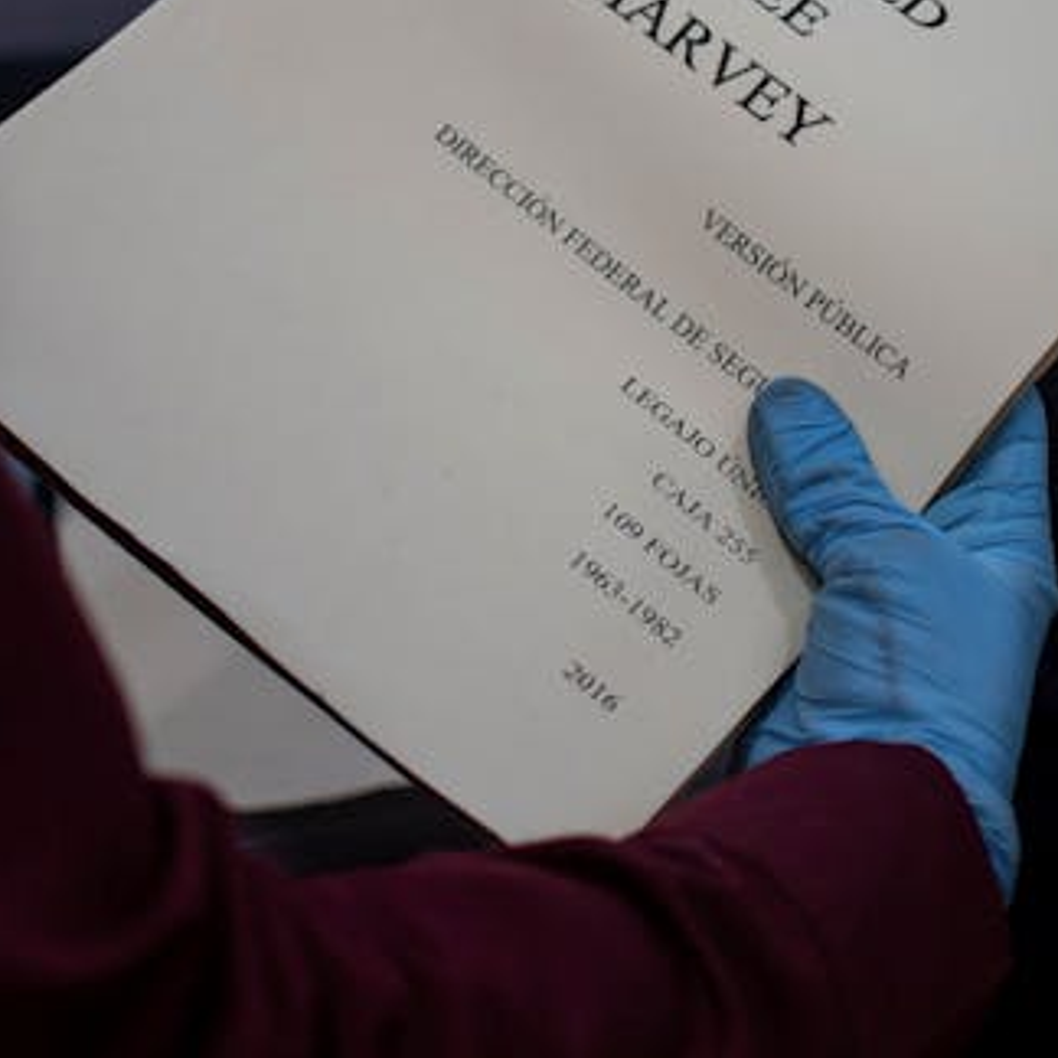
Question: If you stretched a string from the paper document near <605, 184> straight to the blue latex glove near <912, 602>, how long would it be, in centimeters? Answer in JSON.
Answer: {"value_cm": 12.4}

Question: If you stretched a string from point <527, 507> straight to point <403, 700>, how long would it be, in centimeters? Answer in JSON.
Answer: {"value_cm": 5.5}

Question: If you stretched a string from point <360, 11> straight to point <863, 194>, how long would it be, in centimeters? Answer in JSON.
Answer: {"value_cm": 13.0}

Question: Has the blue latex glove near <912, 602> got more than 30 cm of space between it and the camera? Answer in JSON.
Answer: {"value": true}

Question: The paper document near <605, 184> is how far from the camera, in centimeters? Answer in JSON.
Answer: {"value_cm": 82.9}

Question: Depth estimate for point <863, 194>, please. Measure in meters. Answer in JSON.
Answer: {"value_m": 0.826}

